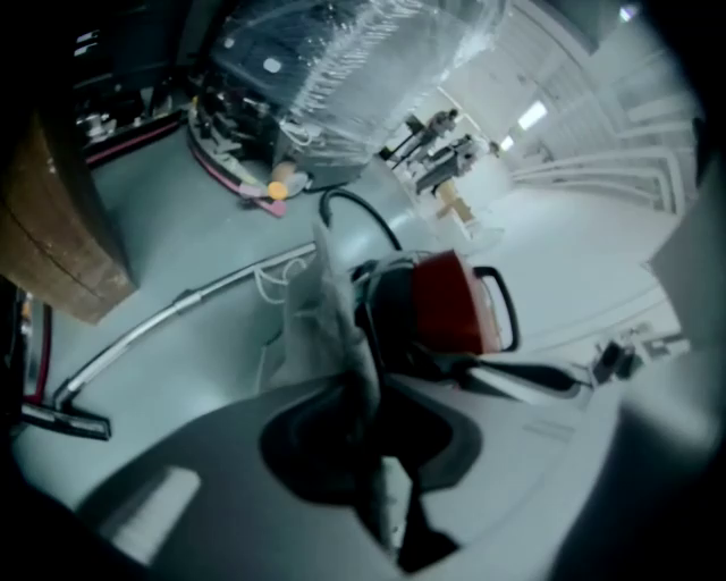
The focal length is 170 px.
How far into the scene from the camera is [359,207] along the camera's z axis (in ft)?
2.870

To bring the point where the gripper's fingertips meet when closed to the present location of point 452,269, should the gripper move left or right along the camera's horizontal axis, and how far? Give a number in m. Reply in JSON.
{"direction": "right", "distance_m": 0.087}

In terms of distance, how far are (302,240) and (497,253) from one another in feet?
7.579

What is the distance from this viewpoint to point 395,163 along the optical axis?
71.86 inches

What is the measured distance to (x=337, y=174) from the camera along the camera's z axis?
2.141 ft

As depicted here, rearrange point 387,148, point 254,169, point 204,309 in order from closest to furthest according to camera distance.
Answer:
point 204,309, point 254,169, point 387,148

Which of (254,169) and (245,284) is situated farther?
(254,169)

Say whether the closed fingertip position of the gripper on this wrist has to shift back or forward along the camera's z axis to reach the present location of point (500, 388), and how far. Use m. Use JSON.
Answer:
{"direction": "back", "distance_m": 0.029}

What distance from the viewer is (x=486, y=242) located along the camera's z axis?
2.148m

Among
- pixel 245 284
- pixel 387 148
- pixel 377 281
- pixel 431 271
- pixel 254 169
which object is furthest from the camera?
pixel 387 148

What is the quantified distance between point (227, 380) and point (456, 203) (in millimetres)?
3873

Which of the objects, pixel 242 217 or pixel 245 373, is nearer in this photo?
pixel 245 373

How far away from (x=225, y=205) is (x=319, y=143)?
0.342 metres

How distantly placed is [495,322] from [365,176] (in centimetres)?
123.3

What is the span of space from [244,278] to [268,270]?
0.071m

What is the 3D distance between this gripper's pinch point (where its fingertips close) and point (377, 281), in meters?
0.133

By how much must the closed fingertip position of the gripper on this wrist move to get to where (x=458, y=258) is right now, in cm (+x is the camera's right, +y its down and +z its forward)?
(9.8, -9.1, 6.4)

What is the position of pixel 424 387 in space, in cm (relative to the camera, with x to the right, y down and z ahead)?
(2.9, 4.6, 7.3)

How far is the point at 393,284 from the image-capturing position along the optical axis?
0.690 ft

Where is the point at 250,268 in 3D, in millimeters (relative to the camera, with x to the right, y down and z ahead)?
(-292, -60, 395)

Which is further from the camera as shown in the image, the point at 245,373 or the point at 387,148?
the point at 387,148

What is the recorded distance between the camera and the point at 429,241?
1493 mm

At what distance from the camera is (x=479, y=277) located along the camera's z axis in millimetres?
229

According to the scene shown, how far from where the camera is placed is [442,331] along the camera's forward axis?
0.156 metres

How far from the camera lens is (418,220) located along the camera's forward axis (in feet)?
4.881

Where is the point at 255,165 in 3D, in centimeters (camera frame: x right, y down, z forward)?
(-40.6, -48.0, 49.7)

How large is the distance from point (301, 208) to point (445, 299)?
0.635 metres
